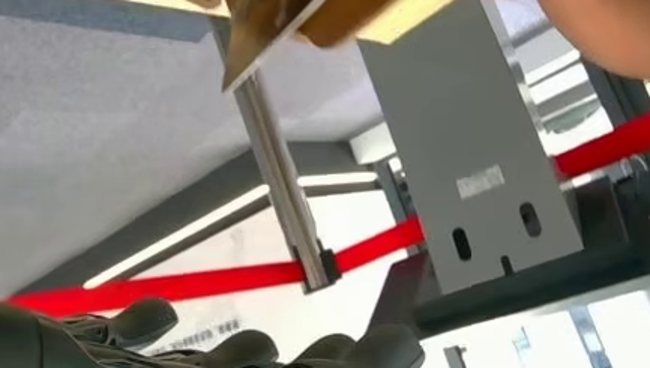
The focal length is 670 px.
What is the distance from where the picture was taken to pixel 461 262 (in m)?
0.97

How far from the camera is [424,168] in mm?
1025

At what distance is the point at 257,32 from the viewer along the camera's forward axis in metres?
0.17

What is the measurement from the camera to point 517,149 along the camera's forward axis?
0.95 metres

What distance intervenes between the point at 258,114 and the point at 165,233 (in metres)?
2.19

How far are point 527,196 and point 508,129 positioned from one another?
0.317 feet

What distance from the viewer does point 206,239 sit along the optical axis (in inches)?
131.63

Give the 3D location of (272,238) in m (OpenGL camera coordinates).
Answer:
(-0.253, -0.252, -3.105)

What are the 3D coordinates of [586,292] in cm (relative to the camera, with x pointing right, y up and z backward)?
(31.9, -13.4, -87.3)

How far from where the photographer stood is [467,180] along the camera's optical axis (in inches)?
38.77

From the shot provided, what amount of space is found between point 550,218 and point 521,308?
12.4cm

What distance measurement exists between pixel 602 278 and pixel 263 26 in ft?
2.63

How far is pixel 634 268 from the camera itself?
2.808 ft

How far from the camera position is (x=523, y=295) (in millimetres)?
914

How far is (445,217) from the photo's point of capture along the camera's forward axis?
99.4cm

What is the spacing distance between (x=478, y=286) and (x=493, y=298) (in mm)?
27

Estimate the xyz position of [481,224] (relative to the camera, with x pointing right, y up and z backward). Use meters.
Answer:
(0.213, -0.057, -0.964)
